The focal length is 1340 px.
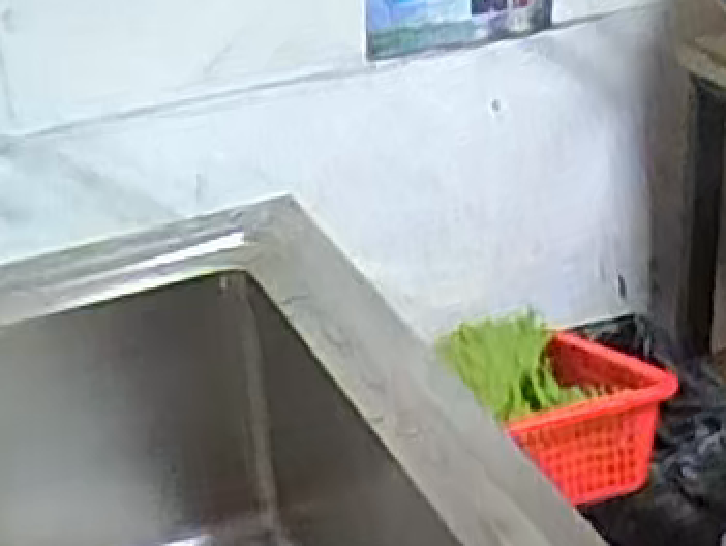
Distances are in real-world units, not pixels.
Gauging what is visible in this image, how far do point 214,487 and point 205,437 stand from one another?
61 millimetres

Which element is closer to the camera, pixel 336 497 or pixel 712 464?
pixel 336 497

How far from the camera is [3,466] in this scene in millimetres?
1051

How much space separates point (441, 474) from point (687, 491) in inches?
22.68

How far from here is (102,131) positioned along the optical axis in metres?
1.199

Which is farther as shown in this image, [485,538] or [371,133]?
[371,133]

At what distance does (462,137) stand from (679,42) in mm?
261

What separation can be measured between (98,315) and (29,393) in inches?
3.39

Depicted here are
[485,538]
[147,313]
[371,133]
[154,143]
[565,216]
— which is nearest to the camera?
[485,538]

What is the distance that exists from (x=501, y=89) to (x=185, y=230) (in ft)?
1.552

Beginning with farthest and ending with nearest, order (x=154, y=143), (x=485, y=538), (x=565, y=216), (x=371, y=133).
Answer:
1. (x=565, y=216)
2. (x=371, y=133)
3. (x=154, y=143)
4. (x=485, y=538)

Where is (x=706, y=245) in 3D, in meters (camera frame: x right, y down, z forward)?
(0.403, -0.033, 1.549)

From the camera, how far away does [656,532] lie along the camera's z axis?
50.59 inches

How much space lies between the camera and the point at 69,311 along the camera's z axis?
3.203 feet

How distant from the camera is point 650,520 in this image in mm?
1279

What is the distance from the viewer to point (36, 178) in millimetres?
1201

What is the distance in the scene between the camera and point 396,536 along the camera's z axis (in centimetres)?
110.2

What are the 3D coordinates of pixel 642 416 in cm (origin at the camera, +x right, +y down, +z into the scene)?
(25.4, 13.1, 120.6)

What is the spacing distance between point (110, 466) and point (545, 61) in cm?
61.3

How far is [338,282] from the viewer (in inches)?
39.02

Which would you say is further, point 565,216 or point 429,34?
point 565,216

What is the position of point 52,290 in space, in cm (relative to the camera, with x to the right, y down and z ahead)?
(-22.3, 1.2, 97.5)

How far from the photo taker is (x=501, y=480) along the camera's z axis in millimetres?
789
